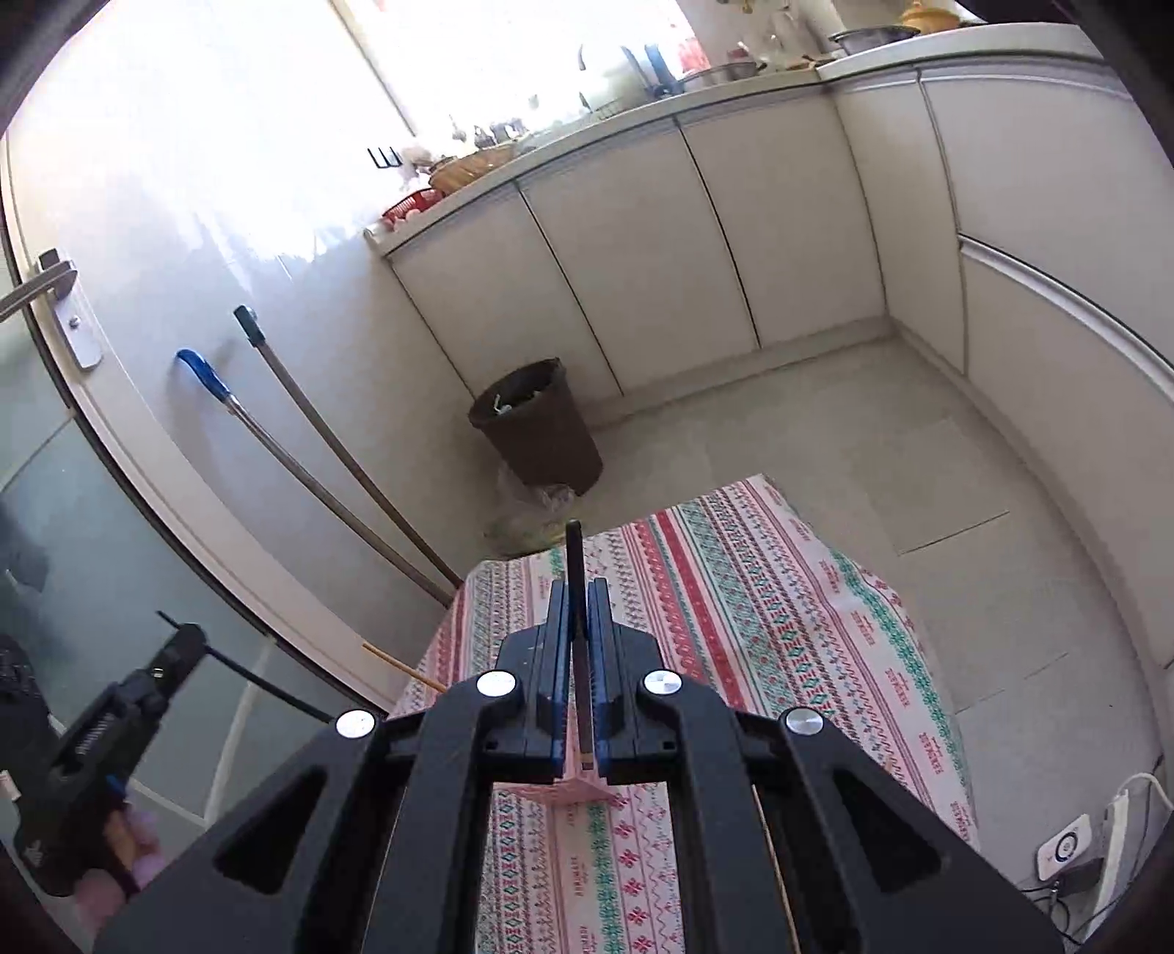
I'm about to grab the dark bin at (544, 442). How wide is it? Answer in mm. 206
